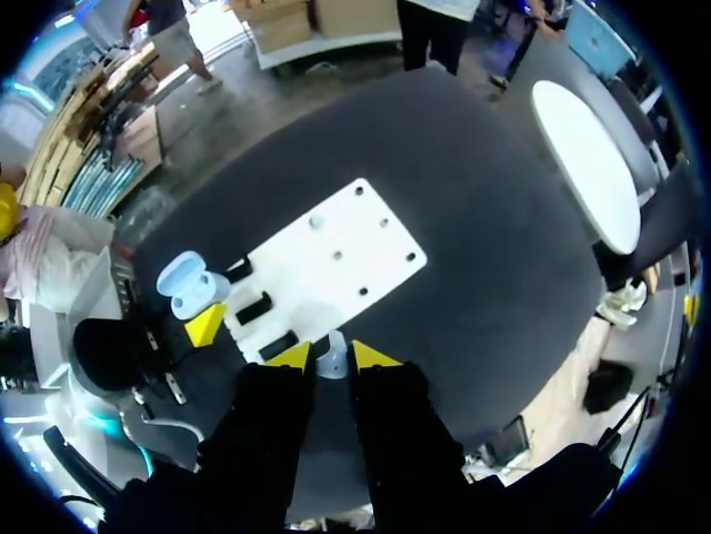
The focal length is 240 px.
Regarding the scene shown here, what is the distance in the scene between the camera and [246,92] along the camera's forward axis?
4.218ft

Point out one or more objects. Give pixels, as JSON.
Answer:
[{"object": "small pale earbud", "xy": [331, 363]}]

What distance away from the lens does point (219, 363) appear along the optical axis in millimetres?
308

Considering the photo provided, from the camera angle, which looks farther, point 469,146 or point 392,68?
point 392,68

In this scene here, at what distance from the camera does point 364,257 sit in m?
0.32

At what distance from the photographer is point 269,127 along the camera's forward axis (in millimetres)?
1194

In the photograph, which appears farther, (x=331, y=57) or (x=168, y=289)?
(x=331, y=57)

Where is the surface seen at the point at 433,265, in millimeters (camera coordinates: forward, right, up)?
(316, 130, -8)

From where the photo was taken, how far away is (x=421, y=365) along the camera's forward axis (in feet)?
0.97

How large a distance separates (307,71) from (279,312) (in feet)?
5.56

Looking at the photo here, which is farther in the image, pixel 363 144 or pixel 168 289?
pixel 363 144

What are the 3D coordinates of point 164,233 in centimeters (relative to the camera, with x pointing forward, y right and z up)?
(36.0, -34.1, 5.1)

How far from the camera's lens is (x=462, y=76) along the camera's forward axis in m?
1.14

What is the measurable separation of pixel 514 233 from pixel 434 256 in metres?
0.16

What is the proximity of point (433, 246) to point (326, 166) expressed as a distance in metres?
0.21

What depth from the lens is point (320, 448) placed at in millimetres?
274

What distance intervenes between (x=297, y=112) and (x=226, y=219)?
116.8 cm

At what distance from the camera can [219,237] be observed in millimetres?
347
